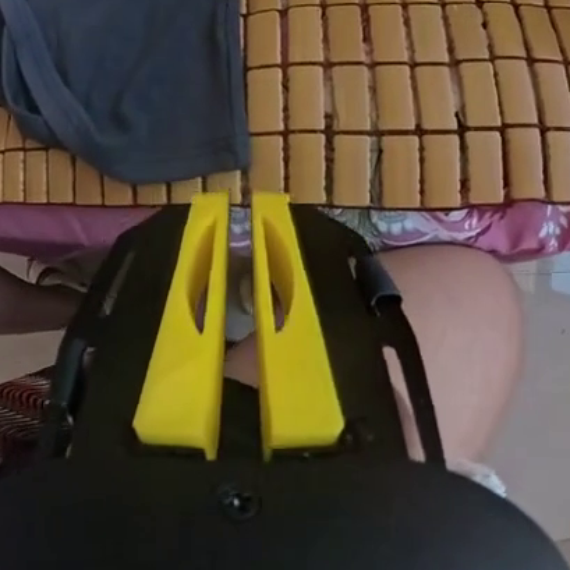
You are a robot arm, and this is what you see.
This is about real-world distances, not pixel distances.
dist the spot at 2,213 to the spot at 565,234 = 0.552 metres
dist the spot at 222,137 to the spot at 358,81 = 0.111 metres
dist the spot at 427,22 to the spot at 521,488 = 1.236 metres
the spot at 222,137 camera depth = 0.272 metres
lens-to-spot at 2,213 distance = 0.353 metres
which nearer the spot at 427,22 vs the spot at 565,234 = the spot at 427,22
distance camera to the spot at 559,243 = 0.293 metres
